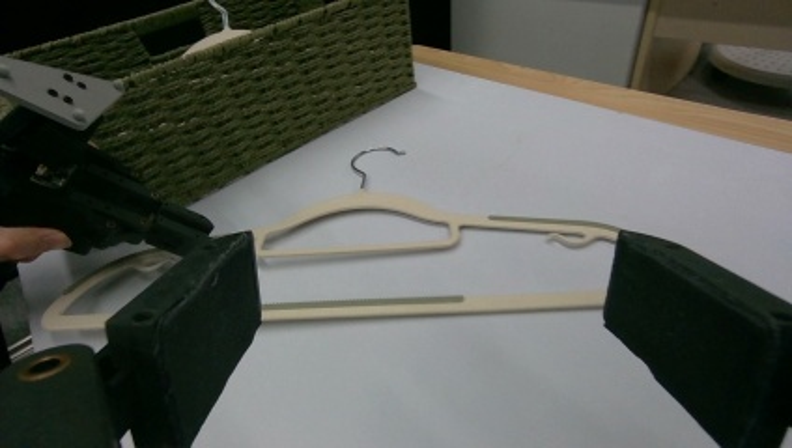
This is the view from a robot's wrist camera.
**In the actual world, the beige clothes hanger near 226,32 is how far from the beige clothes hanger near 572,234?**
About 481 millimeters

